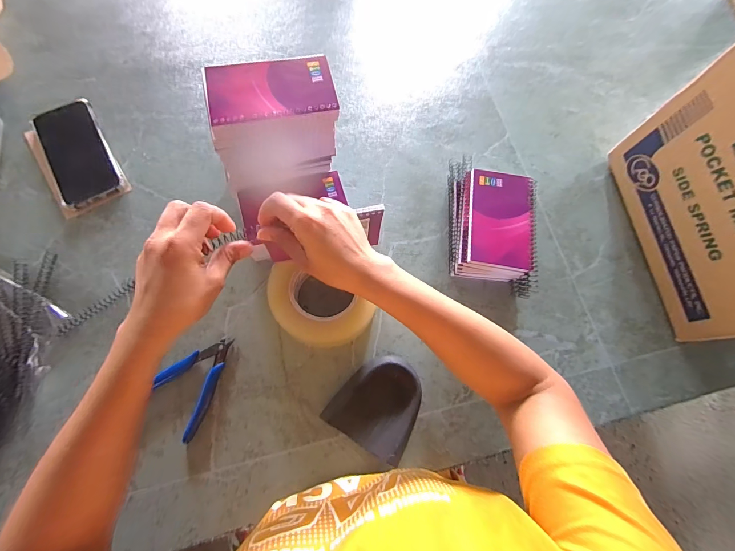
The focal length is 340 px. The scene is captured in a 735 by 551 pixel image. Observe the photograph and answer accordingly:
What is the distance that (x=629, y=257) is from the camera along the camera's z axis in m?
0.49

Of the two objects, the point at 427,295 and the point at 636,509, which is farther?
the point at 427,295

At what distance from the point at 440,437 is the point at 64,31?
870 mm

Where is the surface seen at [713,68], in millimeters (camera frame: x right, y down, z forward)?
(398, -238, 389)

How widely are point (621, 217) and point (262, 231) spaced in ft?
1.73

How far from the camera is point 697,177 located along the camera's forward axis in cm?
41.4

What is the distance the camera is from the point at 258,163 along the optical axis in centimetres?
39.2

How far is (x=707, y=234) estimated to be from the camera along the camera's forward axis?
406mm

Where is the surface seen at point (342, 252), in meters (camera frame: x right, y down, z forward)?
(-0.022, -0.020, 0.295)

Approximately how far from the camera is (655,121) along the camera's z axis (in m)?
0.46

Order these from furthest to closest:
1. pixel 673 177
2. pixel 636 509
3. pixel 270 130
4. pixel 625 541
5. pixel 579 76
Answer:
pixel 579 76, pixel 673 177, pixel 270 130, pixel 636 509, pixel 625 541

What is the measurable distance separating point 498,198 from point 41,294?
0.60m

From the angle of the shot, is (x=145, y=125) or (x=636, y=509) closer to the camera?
(x=636, y=509)

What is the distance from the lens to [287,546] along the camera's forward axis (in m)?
0.26

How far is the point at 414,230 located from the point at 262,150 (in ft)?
0.75

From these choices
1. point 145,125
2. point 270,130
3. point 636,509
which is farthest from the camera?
point 145,125

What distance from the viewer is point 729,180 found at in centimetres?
38.0

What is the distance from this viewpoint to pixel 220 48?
57.5 centimetres

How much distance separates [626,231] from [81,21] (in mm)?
950

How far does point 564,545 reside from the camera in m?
0.21

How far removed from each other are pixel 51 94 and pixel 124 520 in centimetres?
61.7

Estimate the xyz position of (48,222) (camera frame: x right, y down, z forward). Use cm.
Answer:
(-43.0, -7.2, 45.4)

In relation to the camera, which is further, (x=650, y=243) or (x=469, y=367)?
(x=650, y=243)
